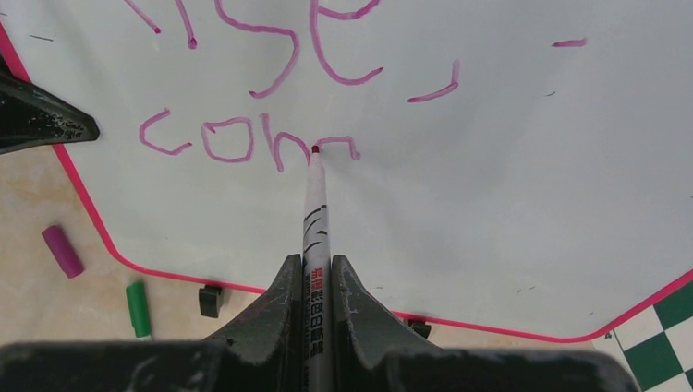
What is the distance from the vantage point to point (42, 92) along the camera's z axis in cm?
17.2

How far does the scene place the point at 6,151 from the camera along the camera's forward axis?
182mm

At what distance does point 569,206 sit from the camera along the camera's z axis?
194 millimetres

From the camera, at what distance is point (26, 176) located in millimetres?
299

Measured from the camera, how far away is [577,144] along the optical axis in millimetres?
167

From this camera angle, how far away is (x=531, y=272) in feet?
0.778

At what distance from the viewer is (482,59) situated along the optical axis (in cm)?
14.5

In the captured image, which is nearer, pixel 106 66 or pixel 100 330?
pixel 106 66

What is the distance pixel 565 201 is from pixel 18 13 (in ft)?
0.799

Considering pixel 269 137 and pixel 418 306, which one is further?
pixel 418 306

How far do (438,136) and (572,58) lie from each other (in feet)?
0.178

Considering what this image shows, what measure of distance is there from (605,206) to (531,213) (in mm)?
32

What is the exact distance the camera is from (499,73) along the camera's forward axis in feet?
0.486

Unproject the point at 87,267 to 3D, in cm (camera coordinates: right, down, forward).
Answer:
(-20.3, 5.6, 30.1)

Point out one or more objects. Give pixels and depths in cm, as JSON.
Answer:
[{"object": "white marker", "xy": [316, 206], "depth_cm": 15.6}]

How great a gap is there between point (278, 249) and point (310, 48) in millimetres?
135

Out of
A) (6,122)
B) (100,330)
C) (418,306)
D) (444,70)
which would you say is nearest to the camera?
(444,70)

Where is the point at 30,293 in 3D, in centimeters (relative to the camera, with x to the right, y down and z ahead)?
(-24.8, 7.7, 29.9)
